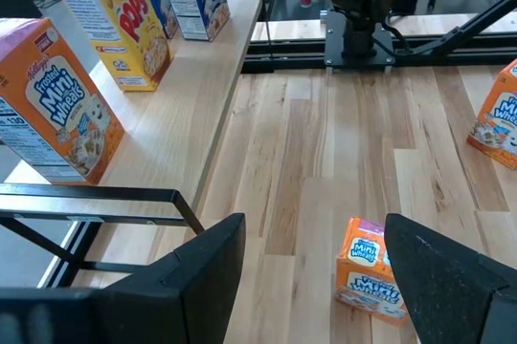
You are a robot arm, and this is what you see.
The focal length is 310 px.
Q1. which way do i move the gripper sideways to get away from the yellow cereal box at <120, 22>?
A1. right

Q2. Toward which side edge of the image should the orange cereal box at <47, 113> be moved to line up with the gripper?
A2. right

